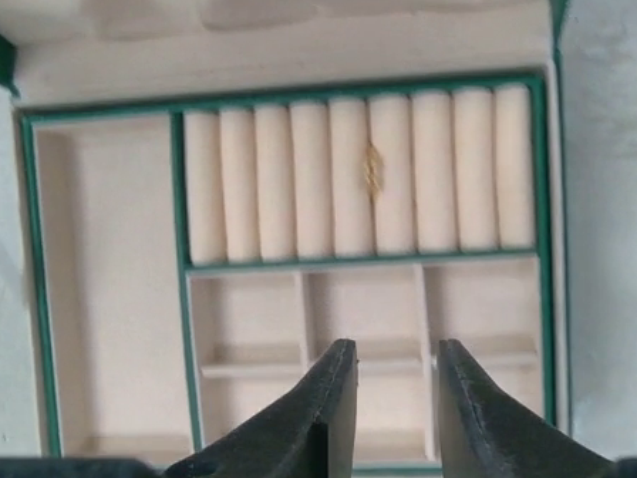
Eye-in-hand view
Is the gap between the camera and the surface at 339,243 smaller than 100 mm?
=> No.
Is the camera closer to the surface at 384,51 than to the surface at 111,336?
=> Yes.
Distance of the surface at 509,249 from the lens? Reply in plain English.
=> 231 mm or so.
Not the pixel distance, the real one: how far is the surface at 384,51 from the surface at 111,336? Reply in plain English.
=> Roughly 172 mm.
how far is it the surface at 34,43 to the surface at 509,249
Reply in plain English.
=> Roughly 208 mm.
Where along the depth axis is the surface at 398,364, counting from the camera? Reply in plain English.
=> Estimated at 247 mm.
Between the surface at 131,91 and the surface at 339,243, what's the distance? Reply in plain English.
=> roughly 105 mm
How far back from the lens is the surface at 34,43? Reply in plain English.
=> About 273 mm.
